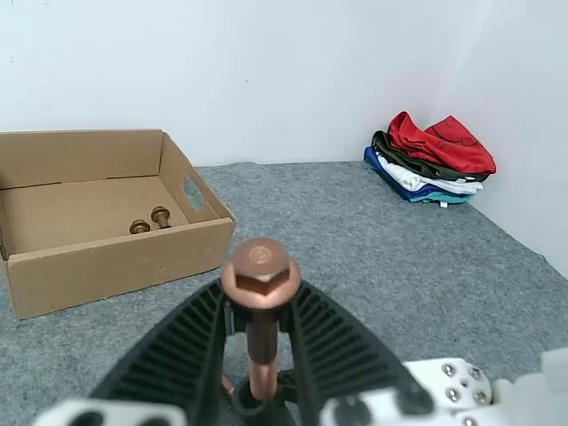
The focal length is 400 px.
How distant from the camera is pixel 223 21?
49.4 cm

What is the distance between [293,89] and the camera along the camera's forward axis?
603 mm

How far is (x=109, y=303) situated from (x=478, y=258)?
1.668ft

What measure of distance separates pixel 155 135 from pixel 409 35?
439 millimetres

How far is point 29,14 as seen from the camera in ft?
1.286

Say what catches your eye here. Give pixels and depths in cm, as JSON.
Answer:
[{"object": "copper bolt", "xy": [257, 271], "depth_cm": 10.6}]

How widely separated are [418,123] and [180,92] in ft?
1.592

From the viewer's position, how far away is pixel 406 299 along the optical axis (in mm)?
474

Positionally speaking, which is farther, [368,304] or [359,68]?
[359,68]

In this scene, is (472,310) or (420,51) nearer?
(472,310)

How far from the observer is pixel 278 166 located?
0.658 m

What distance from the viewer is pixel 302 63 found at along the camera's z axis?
585 mm

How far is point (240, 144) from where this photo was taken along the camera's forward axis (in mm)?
615

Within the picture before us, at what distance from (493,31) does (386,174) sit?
297 mm

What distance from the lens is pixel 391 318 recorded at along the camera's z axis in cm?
44.3

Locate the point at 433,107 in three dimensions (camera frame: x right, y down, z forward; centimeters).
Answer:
(29.6, -20.6, 78.6)

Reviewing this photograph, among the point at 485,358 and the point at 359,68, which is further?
the point at 359,68

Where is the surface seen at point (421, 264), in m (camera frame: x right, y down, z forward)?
(0.188, 0.070, 0.543)
